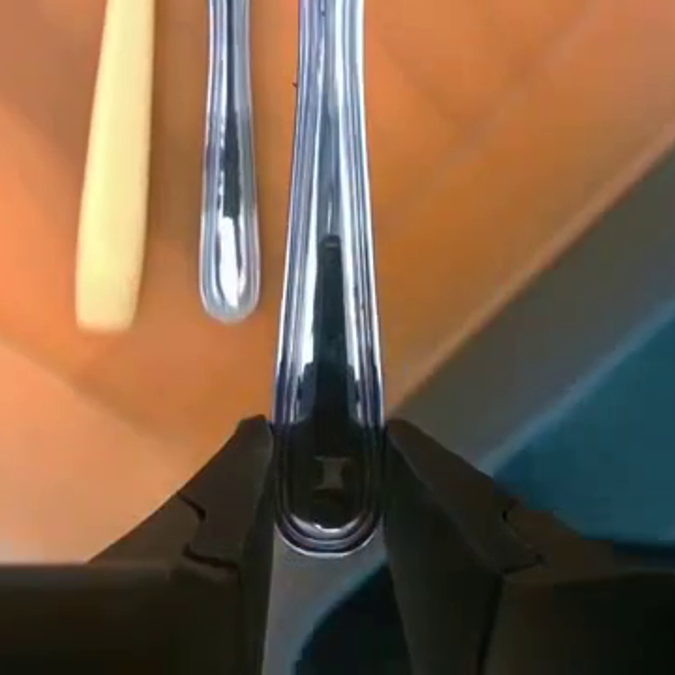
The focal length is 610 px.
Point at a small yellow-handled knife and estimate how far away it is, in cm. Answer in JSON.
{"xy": [115, 197], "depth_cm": 18.3}
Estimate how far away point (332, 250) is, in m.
0.107
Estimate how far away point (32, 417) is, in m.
0.221
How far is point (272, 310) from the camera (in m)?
0.209
